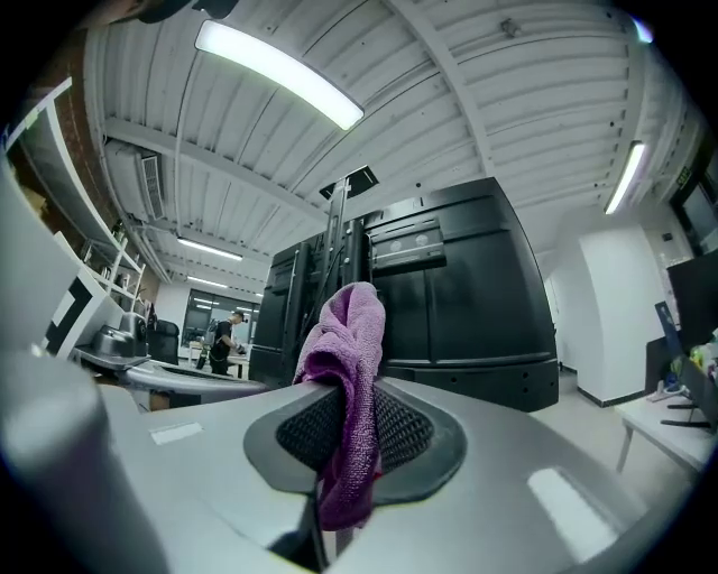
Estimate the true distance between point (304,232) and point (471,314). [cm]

about 273.1 centimeters

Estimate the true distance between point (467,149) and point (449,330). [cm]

about 191.4 centimeters

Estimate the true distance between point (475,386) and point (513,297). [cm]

about 21.4 centimeters

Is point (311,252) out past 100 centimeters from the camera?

no

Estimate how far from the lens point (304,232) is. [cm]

about 262.3 centimeters

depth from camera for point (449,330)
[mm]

about 364 millimeters

